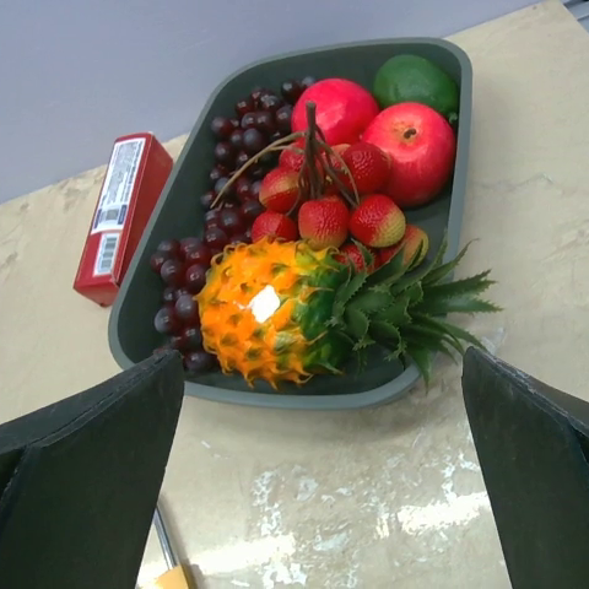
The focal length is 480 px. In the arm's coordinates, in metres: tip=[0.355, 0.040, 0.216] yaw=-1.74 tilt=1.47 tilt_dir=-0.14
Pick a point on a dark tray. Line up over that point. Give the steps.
Dark tray: at (183, 217)
Spot straight below the gripper: (418, 494)
Offset right in the picture ≈ -0.179 m
Offset up in the picture ≈ 0.238 m
Picture right, in the arm's axes = (cos(yaw), sin(yaw)) = (cos(-1.74), sin(-1.74)) = (-0.168, -0.986)
Picture up, in the arm's axes = (-sin(yaw), cos(yaw)) = (0.986, -0.168)
Move = offset right × picture right + offset up × picture up = -0.179 × (-0.168, -0.986) + 0.238 × (0.986, -0.168) = (0.265, 0.137) m
Goal = tip + move = (0.355, 0.040) + (0.265, 0.137) = (0.620, 0.177) m
Length of the move = √(0.265² + 0.137²) = 0.298 m
Lined up before moving (within 0.02 m)? 0.298 ≥ 0.02, so no
